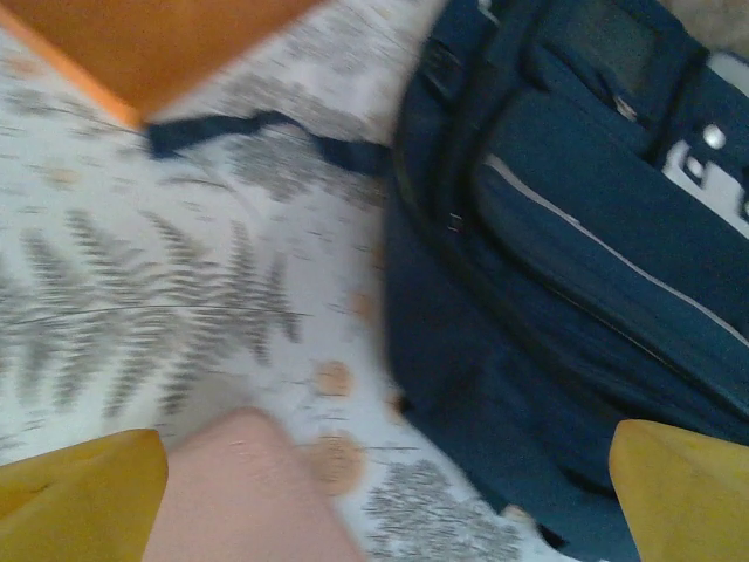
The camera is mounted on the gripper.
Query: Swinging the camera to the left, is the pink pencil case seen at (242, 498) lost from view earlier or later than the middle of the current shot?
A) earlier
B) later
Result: B
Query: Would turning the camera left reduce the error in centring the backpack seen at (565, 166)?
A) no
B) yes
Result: A
